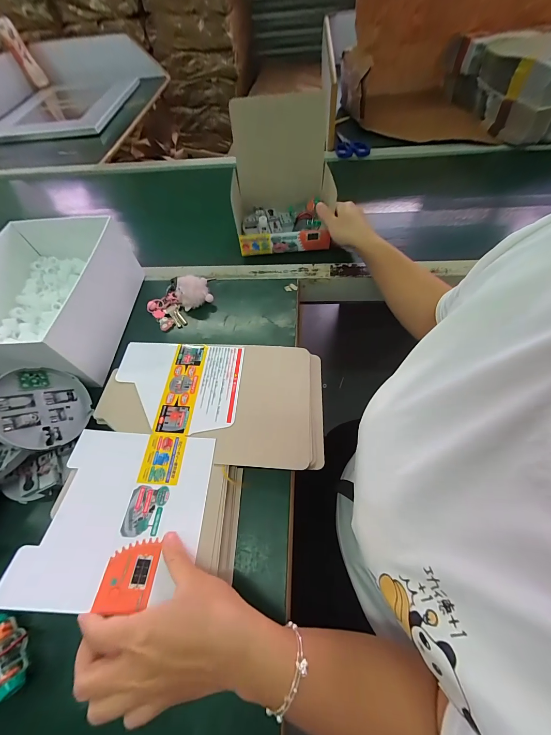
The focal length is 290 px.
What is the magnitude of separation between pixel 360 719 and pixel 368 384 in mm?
1174

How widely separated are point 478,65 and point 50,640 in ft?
4.603

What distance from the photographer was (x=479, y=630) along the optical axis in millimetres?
153

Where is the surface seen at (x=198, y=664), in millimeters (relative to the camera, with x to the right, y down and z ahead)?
(-56, 214, 208)

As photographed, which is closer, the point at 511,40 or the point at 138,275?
the point at 138,275

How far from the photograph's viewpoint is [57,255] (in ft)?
1.714

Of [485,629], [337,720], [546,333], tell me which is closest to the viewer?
[485,629]

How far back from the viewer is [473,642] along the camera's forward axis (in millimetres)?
154

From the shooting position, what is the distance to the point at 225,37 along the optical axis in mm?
1649

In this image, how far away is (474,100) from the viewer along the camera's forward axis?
0.760m

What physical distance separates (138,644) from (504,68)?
128.6 cm

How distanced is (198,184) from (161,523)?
0.890 m

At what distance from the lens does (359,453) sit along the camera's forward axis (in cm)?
27.6

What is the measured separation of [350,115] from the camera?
83.8 centimetres

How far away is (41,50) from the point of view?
3.793ft

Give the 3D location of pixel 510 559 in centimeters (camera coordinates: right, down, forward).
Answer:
(12.4, 10.1, 15.2)

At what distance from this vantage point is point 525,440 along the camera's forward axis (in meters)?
0.166

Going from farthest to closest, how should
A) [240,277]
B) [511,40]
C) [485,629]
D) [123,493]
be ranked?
[511,40]
[240,277]
[123,493]
[485,629]

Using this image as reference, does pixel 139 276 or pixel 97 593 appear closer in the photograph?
pixel 97 593

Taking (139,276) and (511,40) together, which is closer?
(139,276)

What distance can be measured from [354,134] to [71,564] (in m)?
1.063

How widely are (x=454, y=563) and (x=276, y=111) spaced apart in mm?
751

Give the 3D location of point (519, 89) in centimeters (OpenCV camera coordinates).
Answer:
(56.8, -64.7, 67.1)
